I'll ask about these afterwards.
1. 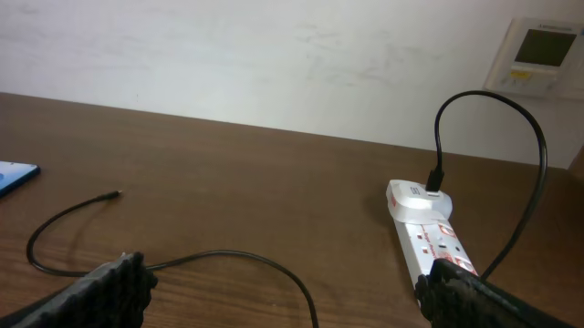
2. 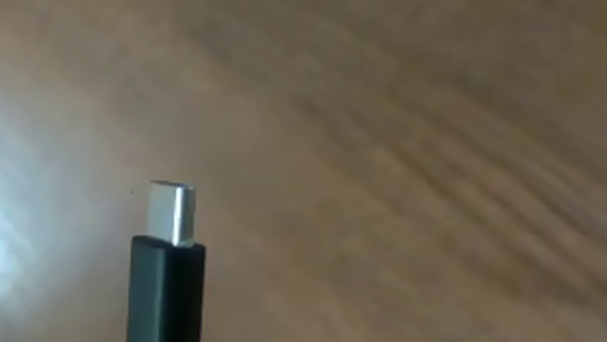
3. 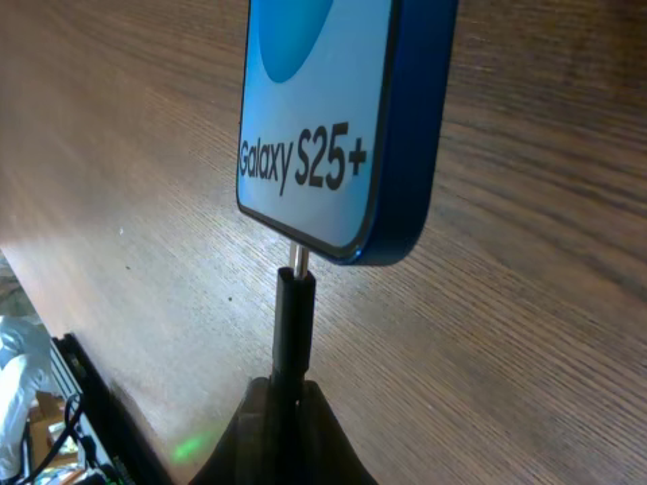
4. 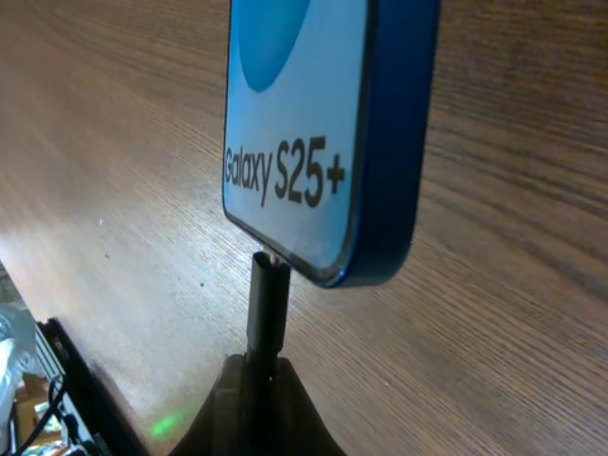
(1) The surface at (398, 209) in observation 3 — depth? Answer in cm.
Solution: Somewhere near 5.7 cm.
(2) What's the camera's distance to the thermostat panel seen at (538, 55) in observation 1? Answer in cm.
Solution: 52.1 cm from the camera.
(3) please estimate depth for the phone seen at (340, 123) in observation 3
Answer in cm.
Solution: That's 6.2 cm.
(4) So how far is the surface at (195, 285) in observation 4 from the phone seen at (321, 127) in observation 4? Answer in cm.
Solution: Just about 20.6 cm.
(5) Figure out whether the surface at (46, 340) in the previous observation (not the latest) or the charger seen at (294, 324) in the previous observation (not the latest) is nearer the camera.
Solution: The charger seen at (294, 324) in the previous observation (not the latest), I think.
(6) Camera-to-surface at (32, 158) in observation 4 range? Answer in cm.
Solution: Somewhere near 42.5 cm.
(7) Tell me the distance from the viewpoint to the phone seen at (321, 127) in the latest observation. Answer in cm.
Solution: That's 6.4 cm.
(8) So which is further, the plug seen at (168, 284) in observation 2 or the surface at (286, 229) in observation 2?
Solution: the surface at (286, 229) in observation 2
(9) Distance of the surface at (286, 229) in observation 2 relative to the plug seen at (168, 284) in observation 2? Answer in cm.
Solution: roughly 23.3 cm
